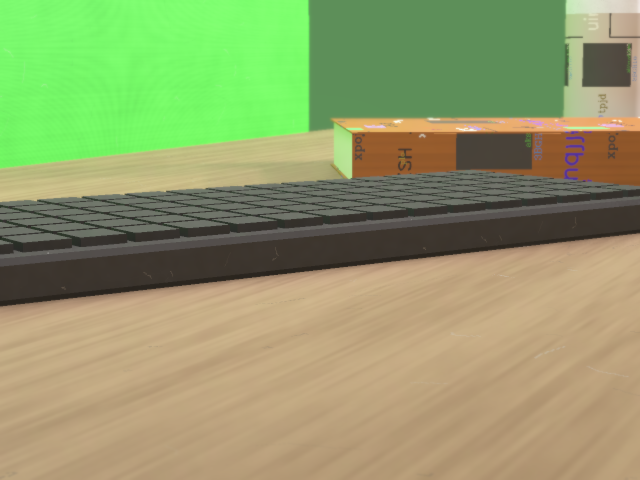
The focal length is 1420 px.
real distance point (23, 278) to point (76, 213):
8.6 centimeters
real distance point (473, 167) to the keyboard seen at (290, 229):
30.7 centimeters
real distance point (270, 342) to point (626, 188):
26.8 centimeters
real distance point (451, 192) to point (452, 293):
14.4 centimeters
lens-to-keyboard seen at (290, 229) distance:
47.5 centimeters
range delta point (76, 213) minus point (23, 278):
8.4 centimeters
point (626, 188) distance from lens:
58.4 centimeters
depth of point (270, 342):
36.0 centimeters
